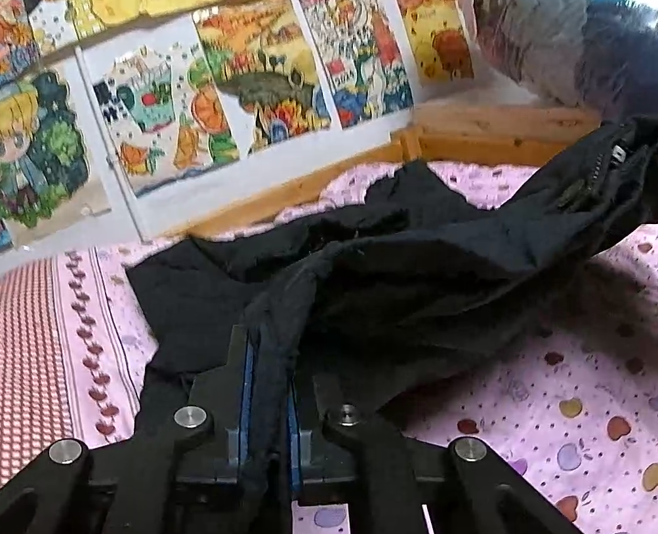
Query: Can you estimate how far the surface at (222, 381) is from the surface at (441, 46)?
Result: 130.7 centimetres
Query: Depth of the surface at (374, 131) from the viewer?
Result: 105.7 centimetres
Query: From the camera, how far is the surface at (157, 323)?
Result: 43.3 centimetres
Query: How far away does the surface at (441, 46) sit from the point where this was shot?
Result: 111.2 centimetres
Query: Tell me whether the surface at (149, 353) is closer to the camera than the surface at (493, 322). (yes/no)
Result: No
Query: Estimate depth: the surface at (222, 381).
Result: 9.0 centimetres
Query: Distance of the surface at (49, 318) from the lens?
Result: 38.5 centimetres
